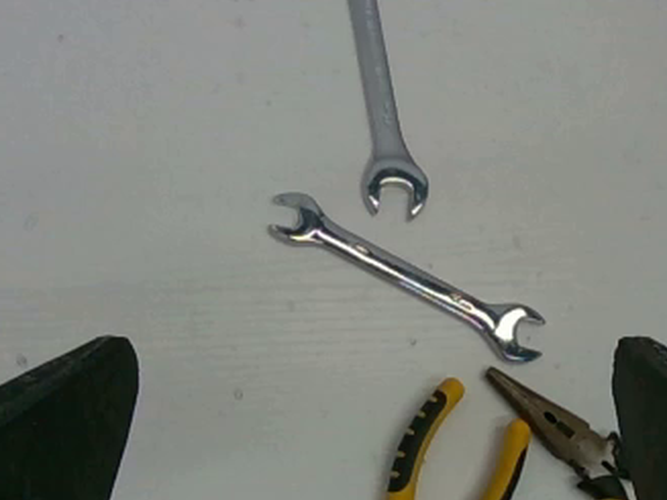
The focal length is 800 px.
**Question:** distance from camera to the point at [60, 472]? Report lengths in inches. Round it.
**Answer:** 5 in

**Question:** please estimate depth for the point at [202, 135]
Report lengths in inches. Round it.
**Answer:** 15 in

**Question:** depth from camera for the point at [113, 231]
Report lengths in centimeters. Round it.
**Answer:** 37 cm

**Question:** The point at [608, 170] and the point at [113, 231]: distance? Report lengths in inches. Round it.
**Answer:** 10 in

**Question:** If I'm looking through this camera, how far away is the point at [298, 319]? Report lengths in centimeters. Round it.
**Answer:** 37 cm

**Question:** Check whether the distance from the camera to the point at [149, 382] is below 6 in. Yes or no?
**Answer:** No

